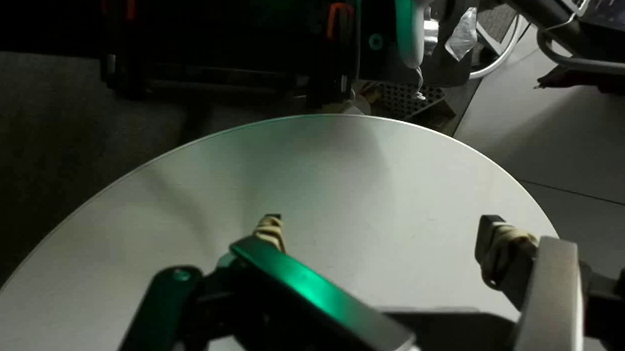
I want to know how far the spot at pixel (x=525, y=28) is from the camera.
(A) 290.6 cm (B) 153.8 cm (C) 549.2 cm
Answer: B
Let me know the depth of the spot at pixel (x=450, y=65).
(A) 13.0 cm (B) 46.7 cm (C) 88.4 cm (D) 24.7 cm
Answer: B
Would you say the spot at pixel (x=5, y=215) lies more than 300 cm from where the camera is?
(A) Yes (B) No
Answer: B
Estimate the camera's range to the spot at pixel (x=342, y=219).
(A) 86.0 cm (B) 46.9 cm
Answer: B
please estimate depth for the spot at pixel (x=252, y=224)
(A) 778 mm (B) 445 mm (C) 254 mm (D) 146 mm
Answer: B
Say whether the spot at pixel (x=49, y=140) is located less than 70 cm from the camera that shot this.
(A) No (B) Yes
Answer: A
